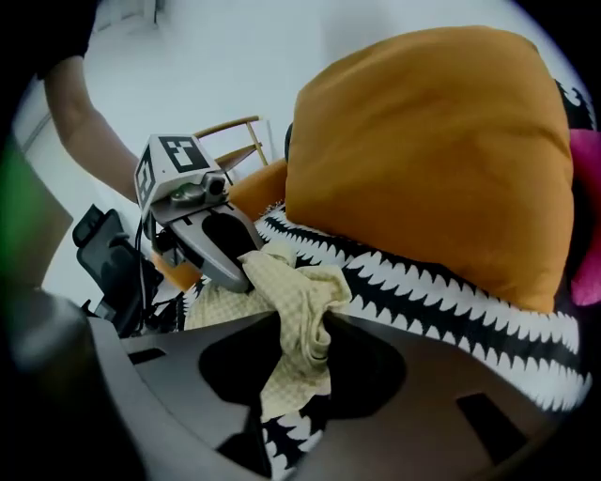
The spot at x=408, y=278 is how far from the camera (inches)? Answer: 5.5 inches
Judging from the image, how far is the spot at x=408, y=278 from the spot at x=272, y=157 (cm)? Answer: 83.0 centimeters
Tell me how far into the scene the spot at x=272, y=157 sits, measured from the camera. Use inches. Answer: 28.6 inches
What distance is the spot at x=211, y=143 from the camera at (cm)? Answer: 95.1 centimeters
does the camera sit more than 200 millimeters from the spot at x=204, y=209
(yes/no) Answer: No
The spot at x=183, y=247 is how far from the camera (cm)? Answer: 11.5 centimeters
